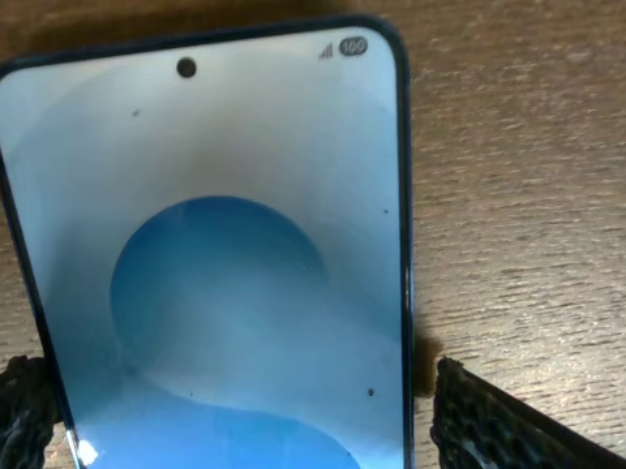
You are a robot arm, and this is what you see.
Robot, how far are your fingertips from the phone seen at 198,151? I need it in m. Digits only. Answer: 0.053
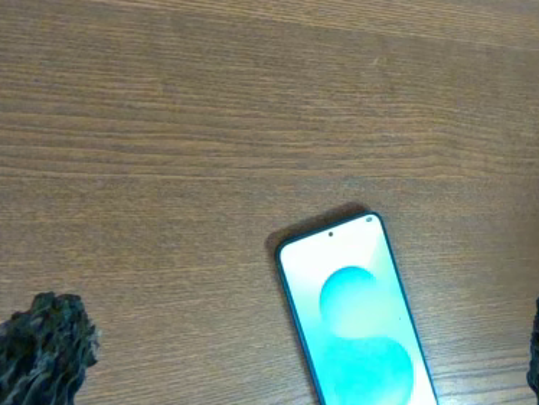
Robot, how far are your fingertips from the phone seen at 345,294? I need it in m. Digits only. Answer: 0.209
